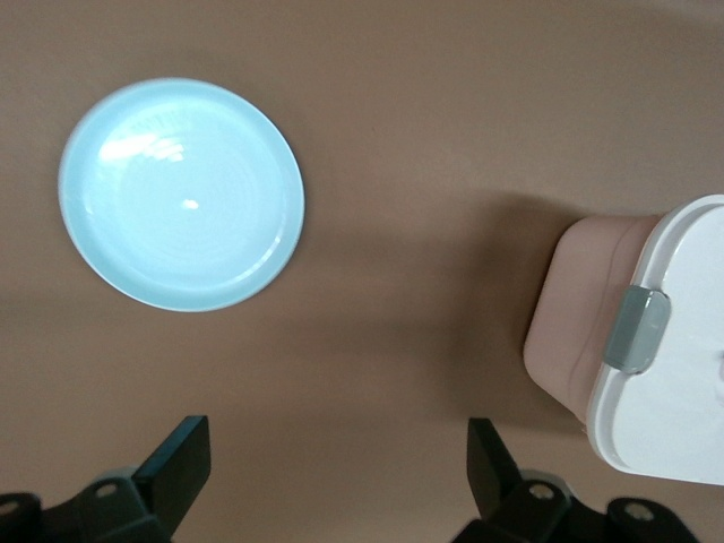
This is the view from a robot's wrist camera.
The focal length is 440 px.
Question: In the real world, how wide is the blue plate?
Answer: Around 18.6 cm across.

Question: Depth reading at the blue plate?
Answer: Roughly 36.5 cm from the viewpoint.

